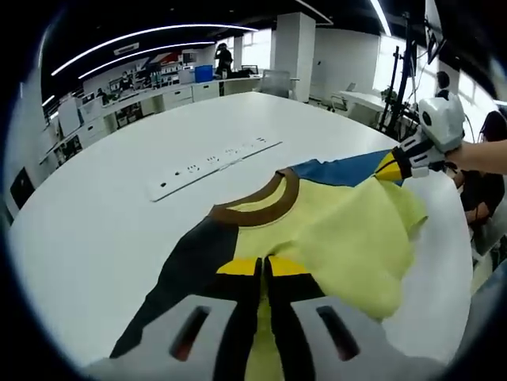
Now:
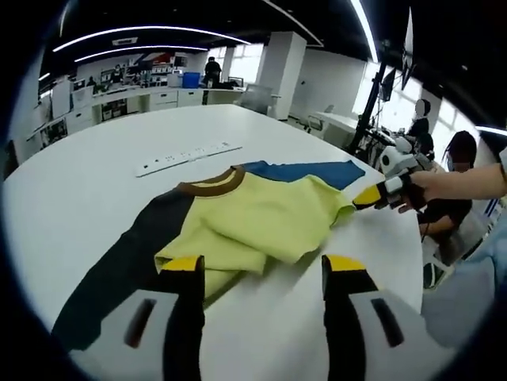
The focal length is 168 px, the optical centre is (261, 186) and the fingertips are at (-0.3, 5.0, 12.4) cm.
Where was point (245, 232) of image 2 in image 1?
[319, 274]
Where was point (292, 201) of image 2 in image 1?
[365, 215]
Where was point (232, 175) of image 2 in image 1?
[283, 186]
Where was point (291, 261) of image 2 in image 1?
[386, 316]
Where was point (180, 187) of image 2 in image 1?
[214, 214]
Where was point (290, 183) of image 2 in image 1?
[356, 188]
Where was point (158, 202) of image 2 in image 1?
[191, 243]
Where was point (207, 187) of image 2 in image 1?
[255, 211]
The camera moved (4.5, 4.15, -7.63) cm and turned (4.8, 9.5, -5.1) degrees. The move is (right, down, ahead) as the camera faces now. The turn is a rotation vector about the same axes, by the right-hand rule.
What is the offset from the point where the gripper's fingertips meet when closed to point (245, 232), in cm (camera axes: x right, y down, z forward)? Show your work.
In image 1: (319, 274)
Lens distortion: too large to triangulate
Depth ≈ 21.2 cm
Right of the camera ≈ -2.0 cm
Down from the camera ≈ 6.1 cm
Offset = (right, down, depth) − fingertips = (-2.0, 6.1, 21.2) − (-0.3, 5.0, 12.4) = (-1.7, 1.1, 8.8) cm
Is that point where the fingertips would close? no
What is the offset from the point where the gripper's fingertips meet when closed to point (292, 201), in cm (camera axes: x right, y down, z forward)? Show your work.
In image 1: (365, 215)
Lens distortion: too large to triangulate
Depth ≈ 28.4 cm
Right of the camera = (x − centre x) × depth ÷ focal length = (292 − 261) × 28.4 ÷ 168 = 5.2 cm
Down from the camera = (y − centre y) × depth ÷ focal length = (201 − 186) × 28.4 ÷ 168 = 2.5 cm
Offset = (right, down, depth) − fingertips = (5.2, 2.5, 28.4) − (-0.3, 5.0, 12.4) = (5.5, -2.5, 16.0) cm
Is that point where the fingertips would close? no
